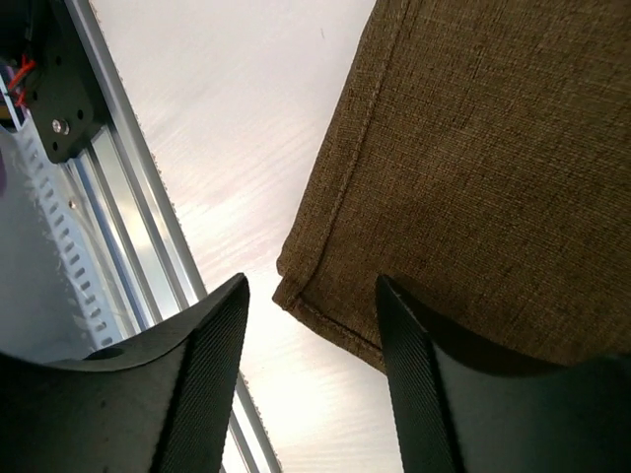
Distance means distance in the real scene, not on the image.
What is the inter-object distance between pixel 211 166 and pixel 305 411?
13.5 cm

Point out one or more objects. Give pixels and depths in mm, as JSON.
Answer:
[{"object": "napkin", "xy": [493, 148], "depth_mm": 127}, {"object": "metal rail", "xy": [108, 197], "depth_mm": 254}]

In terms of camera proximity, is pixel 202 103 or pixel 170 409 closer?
pixel 170 409

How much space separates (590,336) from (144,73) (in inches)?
9.52

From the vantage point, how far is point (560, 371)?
1.62 inches

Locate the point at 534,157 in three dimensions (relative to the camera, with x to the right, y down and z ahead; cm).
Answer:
(6.9, -2.5, 12.2)

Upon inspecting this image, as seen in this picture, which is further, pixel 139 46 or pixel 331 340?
pixel 139 46

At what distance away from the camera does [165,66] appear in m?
0.209

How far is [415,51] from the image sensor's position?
0.441 ft

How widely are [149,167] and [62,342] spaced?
192 mm

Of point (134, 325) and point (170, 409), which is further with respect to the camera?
point (134, 325)

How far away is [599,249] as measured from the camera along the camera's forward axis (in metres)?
0.116

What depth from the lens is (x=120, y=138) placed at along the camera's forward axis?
23.9 cm

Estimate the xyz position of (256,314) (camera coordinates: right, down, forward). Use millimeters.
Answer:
(-31, 42, 202)

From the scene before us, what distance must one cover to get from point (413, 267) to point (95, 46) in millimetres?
233

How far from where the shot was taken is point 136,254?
0.816ft

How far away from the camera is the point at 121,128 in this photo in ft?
0.775

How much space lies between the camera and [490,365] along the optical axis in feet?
0.216
